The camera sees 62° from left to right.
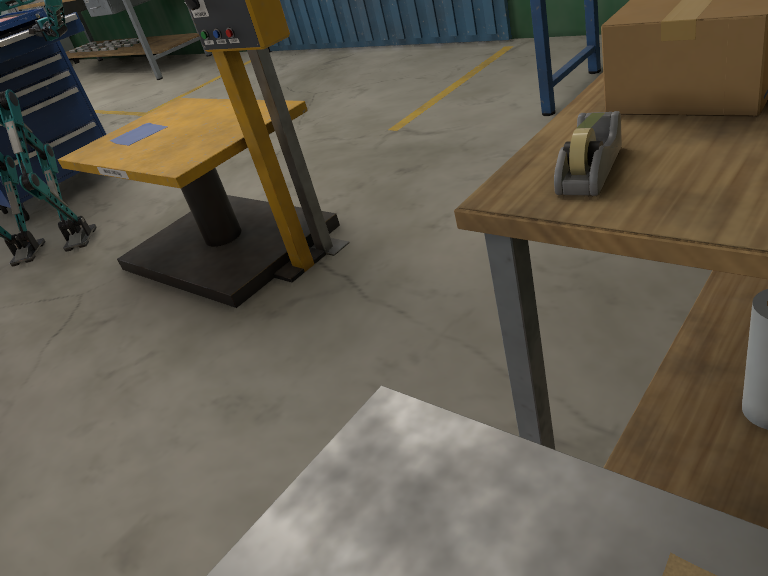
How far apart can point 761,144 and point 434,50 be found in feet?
13.11

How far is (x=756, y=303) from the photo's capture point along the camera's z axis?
108.1 centimetres

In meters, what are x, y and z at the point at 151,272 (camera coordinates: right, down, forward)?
(-0.960, -0.064, 2.659)

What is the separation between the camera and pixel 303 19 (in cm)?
526.2

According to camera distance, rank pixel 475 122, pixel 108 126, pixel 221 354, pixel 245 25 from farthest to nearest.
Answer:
pixel 108 126 → pixel 475 122 → pixel 221 354 → pixel 245 25

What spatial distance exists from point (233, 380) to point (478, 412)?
2.617 ft

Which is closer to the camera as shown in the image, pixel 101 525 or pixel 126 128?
pixel 101 525

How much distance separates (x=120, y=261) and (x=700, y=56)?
8.149ft

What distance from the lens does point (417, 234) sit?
8.170ft

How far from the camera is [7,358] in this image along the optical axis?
2457 mm

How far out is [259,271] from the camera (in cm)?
242.2

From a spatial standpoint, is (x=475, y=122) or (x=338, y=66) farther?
(x=338, y=66)

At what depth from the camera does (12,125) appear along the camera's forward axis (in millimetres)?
2806

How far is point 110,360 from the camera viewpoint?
2276mm

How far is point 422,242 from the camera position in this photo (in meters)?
2.43

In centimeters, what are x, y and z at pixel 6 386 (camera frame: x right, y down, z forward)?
(-134.6, 35.1, 229.8)

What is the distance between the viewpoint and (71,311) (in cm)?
264.5

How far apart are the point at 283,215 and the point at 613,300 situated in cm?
115.8

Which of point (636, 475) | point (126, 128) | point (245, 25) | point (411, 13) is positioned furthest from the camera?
point (411, 13)

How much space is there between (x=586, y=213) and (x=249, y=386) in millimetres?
1398

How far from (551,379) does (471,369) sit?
0.22 meters

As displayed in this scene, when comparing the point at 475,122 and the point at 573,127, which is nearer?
the point at 573,127

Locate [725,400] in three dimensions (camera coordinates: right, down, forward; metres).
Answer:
(0.658, 0.217, 1.242)
